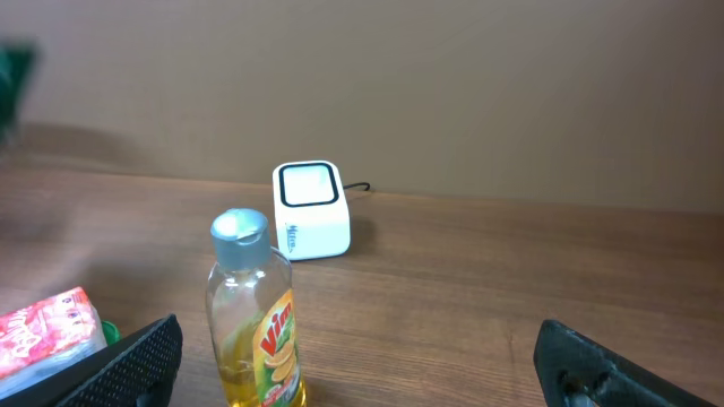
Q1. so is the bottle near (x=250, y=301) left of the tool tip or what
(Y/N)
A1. Y

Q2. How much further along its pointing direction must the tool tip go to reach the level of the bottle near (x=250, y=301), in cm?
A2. ~9.3 centimetres

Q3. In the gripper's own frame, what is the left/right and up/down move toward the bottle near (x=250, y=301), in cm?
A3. 6.2 centimetres to the left, 6.6 centimetres down

